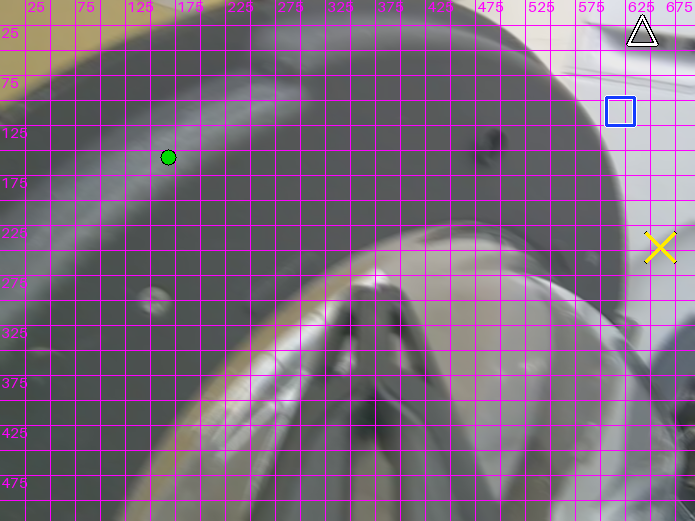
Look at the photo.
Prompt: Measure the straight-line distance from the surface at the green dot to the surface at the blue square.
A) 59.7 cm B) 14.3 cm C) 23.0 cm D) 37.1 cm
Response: D

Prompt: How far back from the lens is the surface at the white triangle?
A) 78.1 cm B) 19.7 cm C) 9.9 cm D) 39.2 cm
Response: D

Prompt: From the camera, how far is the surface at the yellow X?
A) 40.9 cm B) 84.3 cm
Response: A

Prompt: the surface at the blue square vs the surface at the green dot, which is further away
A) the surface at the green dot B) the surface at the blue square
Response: B

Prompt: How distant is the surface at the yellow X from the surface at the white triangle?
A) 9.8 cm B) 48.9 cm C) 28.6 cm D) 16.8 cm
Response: D

